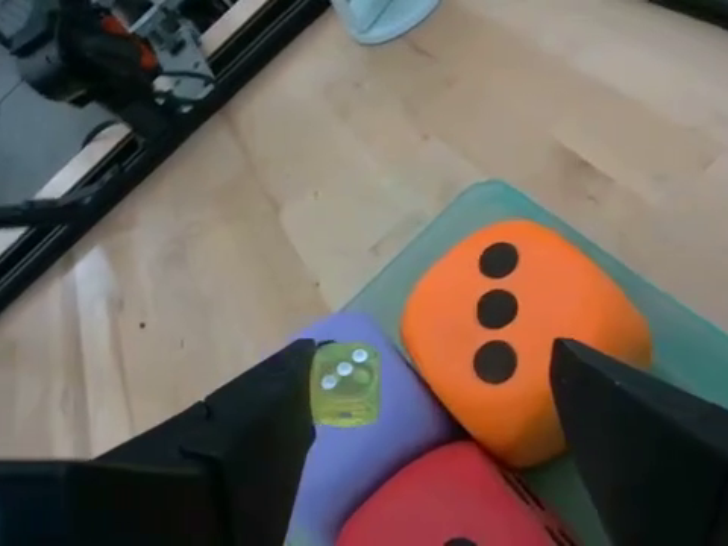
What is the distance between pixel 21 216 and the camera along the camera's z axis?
22.02 inches

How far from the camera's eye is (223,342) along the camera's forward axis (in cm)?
38.6

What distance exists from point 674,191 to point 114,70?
501 millimetres

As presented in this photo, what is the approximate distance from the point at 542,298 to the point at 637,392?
0.357 ft

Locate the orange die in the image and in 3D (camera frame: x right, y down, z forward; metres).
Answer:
(524, 345), at (0.059, 0.026, 0.176)

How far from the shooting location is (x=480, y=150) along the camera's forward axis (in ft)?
1.107

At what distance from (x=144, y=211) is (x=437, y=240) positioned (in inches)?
16.44

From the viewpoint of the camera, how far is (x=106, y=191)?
572 mm

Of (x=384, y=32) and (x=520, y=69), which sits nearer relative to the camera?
(x=520, y=69)

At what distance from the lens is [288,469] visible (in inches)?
3.37

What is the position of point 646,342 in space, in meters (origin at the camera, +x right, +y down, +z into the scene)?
(0.107, 0.026, 0.179)

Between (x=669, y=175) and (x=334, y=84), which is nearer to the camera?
(x=669, y=175)

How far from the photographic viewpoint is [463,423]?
0.186m

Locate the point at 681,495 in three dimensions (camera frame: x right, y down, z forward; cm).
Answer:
(4.3, 3.0, 6.3)

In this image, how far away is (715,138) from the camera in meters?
0.255

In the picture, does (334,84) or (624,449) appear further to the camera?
(334,84)

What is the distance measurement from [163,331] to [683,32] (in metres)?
0.446

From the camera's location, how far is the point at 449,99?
375 millimetres
